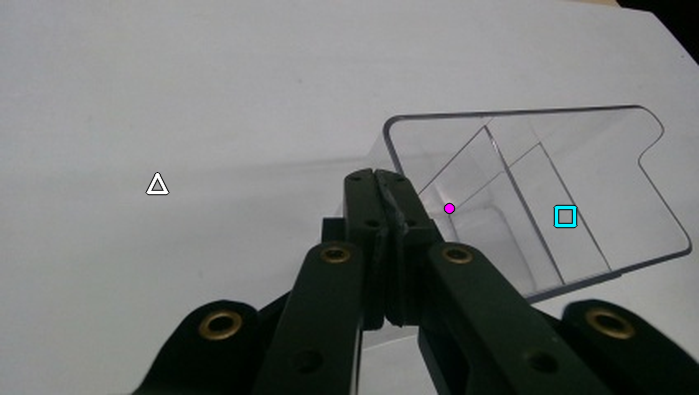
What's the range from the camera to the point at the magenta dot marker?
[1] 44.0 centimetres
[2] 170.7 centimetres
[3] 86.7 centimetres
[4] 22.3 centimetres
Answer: [4]
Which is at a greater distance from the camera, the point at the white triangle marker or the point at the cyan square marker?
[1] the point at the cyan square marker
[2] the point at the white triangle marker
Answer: [1]
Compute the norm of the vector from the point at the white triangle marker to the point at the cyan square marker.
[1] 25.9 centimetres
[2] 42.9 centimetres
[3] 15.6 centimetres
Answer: [1]
